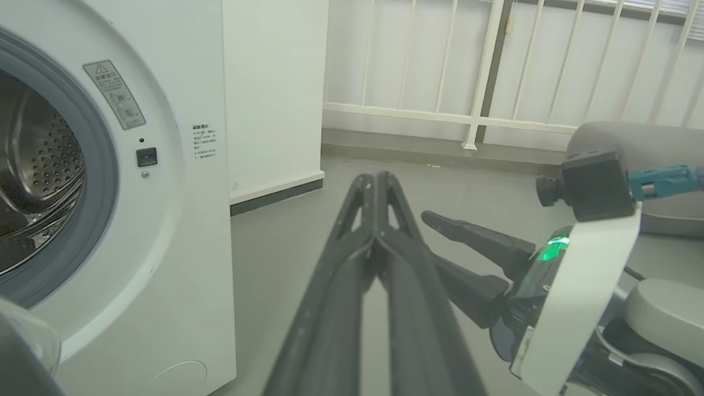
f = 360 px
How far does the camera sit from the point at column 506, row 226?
About 139 cm from the camera.
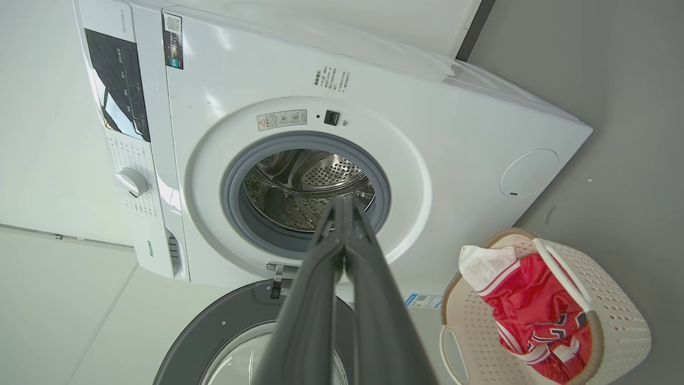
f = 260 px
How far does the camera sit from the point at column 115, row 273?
About 122 cm from the camera.
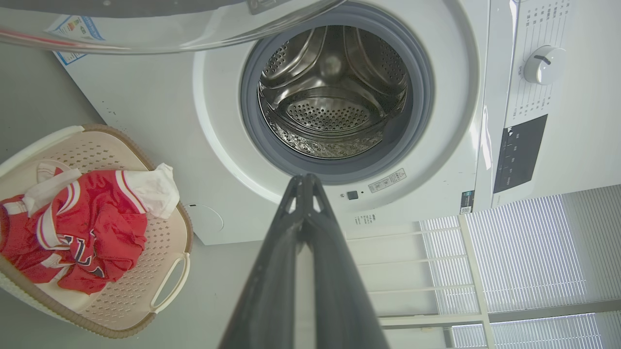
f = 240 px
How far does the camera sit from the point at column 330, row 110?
About 82 cm from the camera.
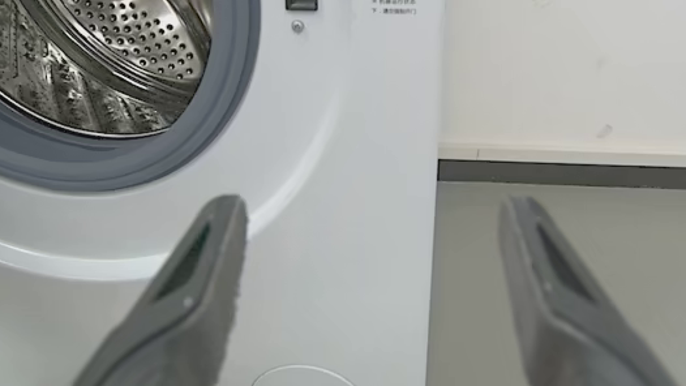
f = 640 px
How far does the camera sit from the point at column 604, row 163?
About 110 cm from the camera.
